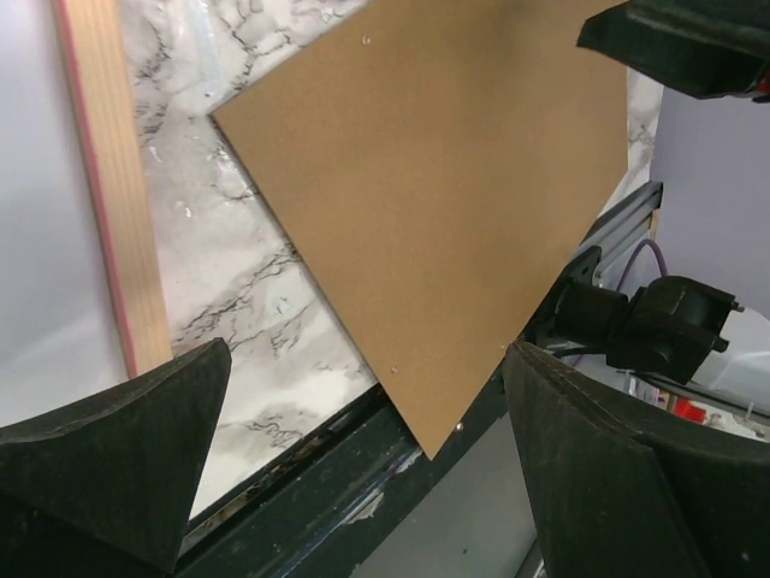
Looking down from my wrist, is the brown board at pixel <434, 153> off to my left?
No.
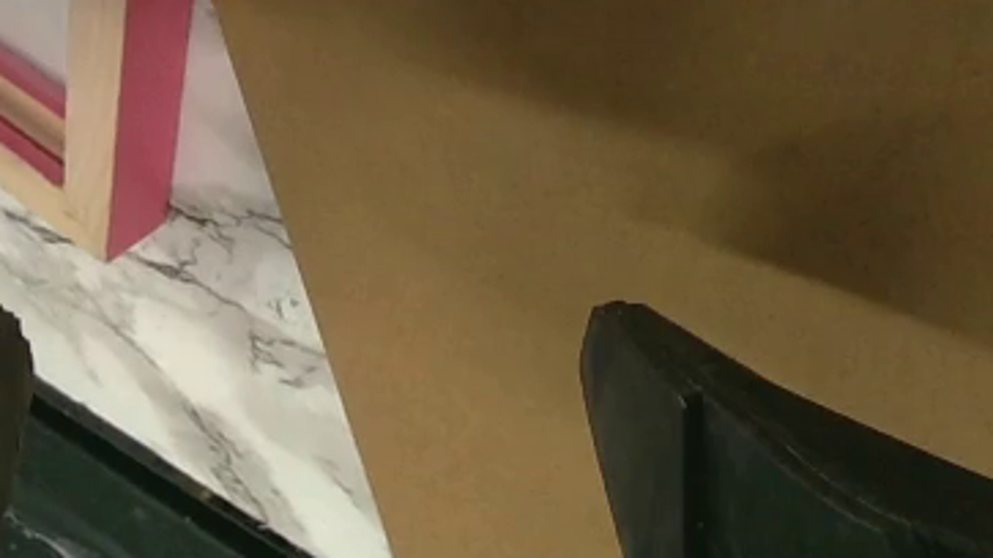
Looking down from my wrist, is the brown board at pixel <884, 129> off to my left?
No.
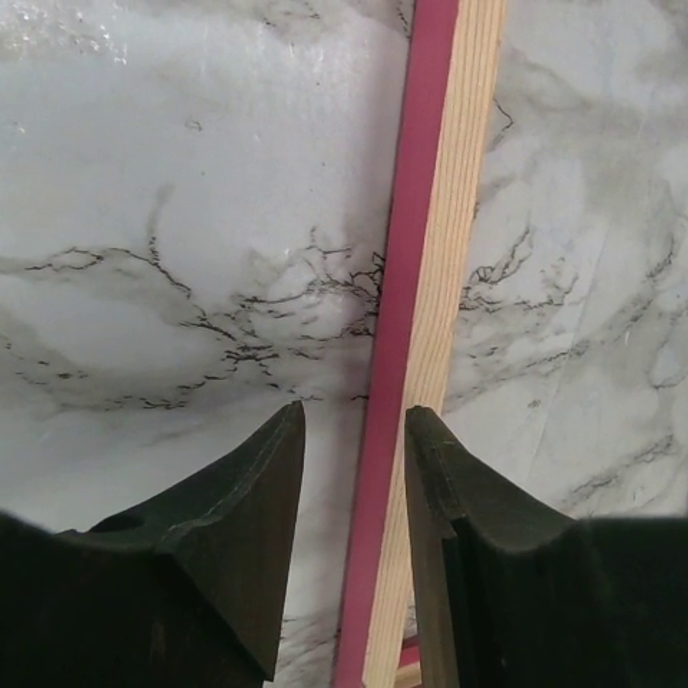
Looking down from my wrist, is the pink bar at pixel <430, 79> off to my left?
No.
